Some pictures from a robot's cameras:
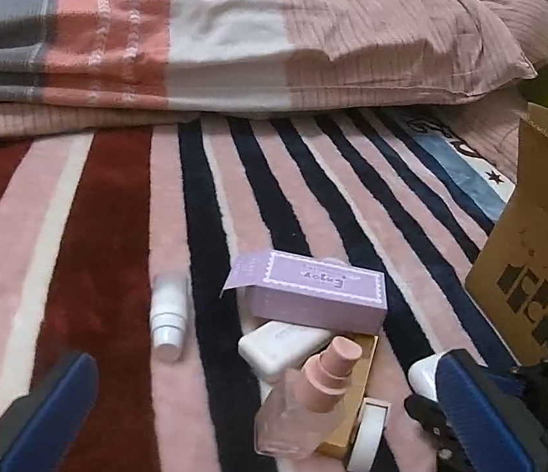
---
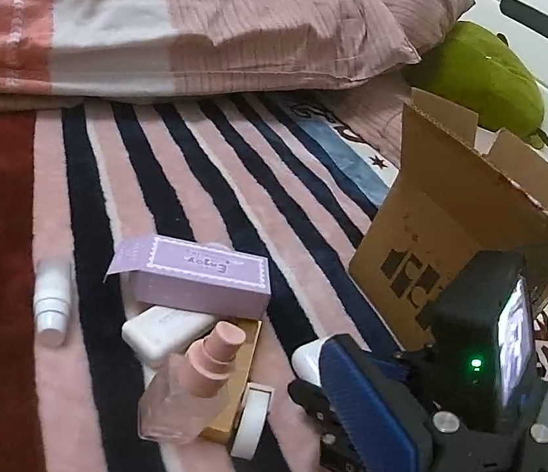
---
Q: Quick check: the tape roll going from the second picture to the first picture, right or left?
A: right
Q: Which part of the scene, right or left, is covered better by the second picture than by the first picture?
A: right
